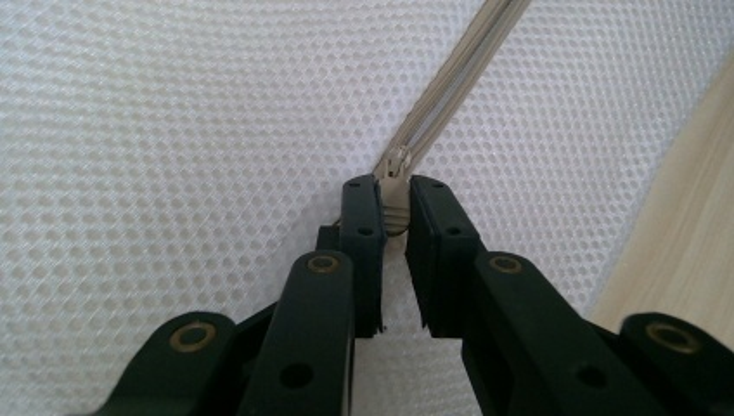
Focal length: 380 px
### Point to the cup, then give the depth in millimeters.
Not in view.

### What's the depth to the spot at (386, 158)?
Roughly 122 mm.

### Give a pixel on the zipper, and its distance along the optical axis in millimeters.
(450, 96), 130 mm

